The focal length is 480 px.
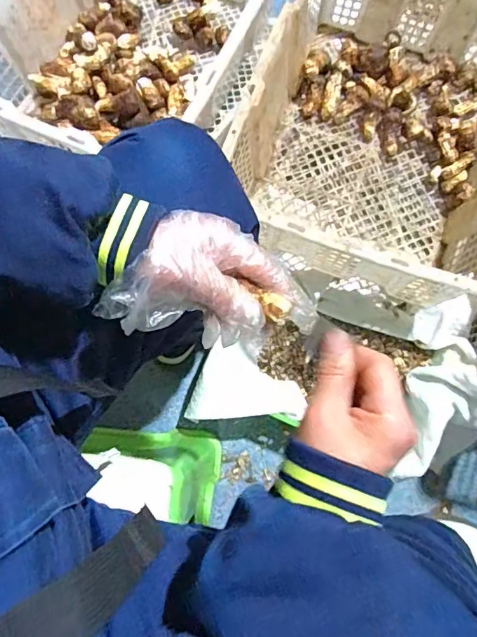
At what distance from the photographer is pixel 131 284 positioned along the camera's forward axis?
0.320m

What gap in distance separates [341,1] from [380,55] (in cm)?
13.6

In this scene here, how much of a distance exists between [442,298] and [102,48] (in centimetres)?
61.6

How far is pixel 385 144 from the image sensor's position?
2.315 feet

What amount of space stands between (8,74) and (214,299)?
623 millimetres

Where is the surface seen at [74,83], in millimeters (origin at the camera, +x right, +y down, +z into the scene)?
(-251, -359, 699)

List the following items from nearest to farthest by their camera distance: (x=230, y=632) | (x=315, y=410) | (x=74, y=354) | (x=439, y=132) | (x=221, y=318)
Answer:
(x=230, y=632)
(x=315, y=410)
(x=221, y=318)
(x=74, y=354)
(x=439, y=132)

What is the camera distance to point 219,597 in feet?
0.894

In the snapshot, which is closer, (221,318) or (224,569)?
(224,569)

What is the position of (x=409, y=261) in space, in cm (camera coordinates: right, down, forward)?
(18.4, -6.4, 52.4)

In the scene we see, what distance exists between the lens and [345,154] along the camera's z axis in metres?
0.712

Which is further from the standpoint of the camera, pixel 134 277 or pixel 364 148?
pixel 364 148

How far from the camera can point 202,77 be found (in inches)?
22.87

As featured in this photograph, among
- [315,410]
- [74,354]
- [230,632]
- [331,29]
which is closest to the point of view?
[230,632]

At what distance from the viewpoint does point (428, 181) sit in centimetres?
70.7

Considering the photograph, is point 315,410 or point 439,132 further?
point 439,132

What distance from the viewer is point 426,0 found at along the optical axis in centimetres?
98.8

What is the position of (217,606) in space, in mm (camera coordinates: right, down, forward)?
(-12, 152, 270)

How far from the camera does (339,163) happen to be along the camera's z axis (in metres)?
0.708

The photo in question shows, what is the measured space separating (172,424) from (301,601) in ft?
1.848

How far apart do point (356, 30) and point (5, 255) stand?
0.716m

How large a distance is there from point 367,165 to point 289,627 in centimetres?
61.9

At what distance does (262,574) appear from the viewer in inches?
10.51
